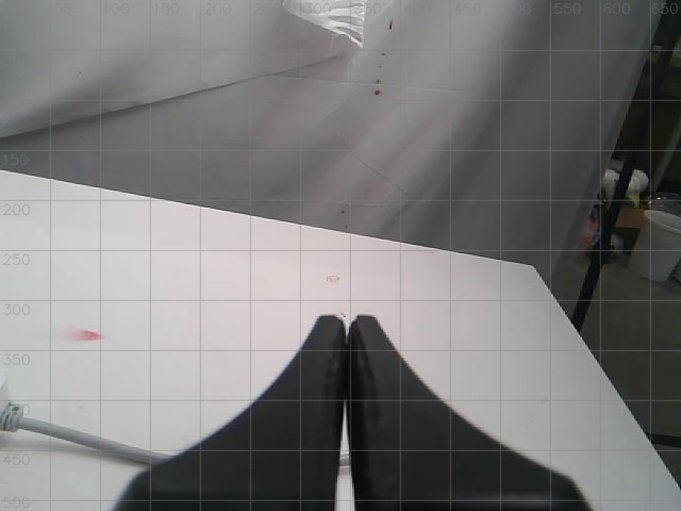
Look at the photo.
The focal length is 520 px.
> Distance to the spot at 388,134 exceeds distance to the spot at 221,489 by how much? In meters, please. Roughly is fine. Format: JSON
{"answer_m": 0.96}
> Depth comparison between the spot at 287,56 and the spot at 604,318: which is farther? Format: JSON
{"answer": "spot at 604,318"}
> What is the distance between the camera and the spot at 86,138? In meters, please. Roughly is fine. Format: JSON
{"answer_m": 0.97}
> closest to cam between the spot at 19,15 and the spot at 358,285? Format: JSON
{"answer": "spot at 358,285"}
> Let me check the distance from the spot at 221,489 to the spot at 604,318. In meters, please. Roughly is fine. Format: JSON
{"answer_m": 2.36}
